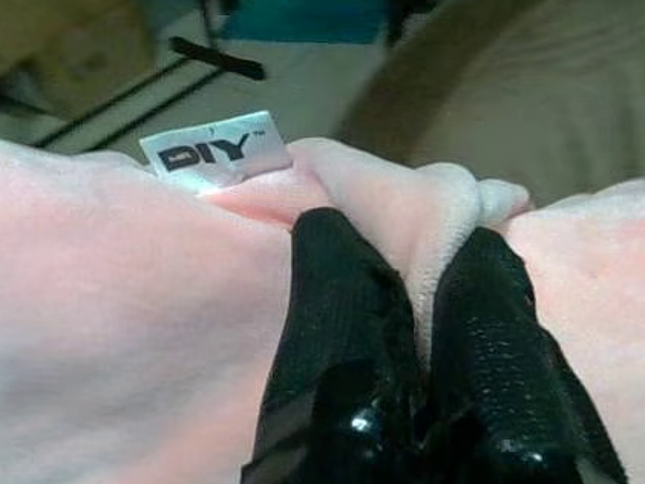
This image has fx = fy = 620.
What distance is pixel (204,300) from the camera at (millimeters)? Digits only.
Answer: 105
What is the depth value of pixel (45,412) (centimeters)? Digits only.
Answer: 10.8
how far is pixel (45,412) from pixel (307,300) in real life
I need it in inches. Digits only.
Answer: 2.4
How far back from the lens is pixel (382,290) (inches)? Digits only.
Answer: 2.8
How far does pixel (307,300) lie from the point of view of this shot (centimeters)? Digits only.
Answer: 7.1
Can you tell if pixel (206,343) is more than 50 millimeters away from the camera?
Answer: Yes
